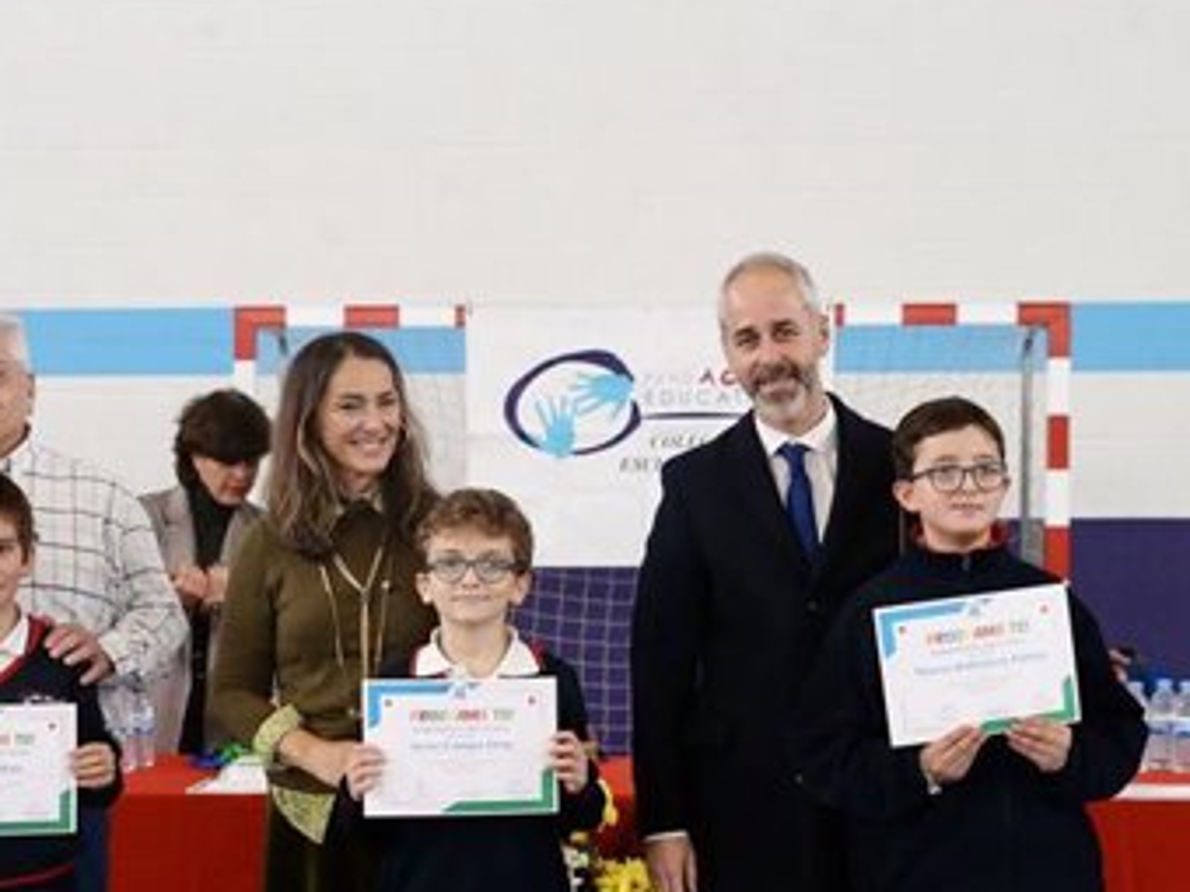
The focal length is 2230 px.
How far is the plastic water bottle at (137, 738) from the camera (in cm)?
595.3
